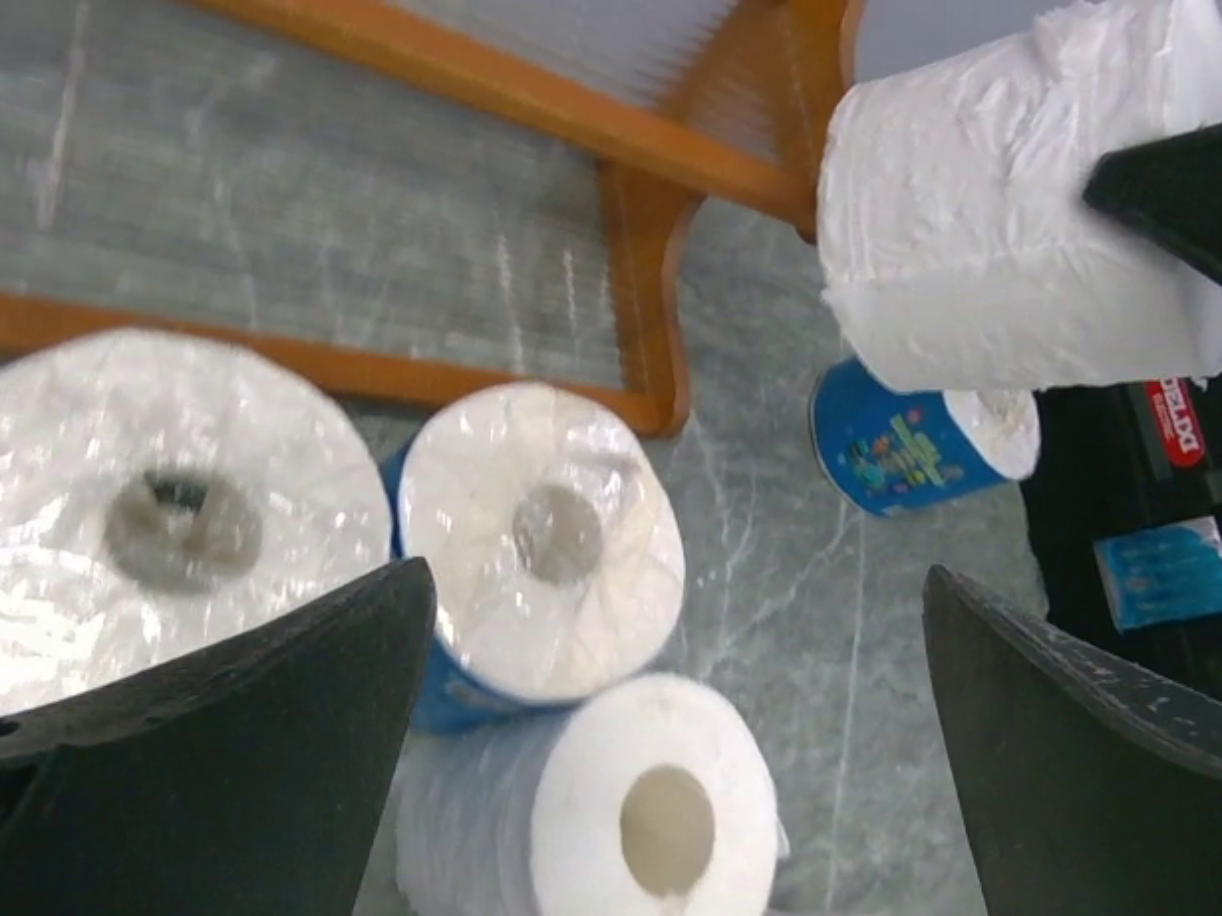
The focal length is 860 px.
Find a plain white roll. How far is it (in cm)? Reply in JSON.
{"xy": [533, 505], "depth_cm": 28.5}
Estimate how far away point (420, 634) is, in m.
0.145
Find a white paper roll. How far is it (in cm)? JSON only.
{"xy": [585, 823], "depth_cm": 26.4}
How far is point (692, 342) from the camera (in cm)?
51.5
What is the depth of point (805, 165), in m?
0.373
